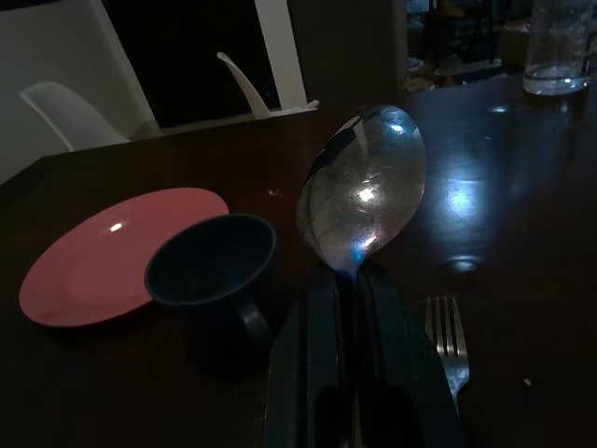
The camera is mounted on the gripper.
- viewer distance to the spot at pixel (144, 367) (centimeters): 28
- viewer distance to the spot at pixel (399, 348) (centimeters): 7
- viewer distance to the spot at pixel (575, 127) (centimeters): 44
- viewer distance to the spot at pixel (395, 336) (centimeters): 7
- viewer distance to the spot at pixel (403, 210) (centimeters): 11
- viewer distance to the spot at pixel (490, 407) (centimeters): 21
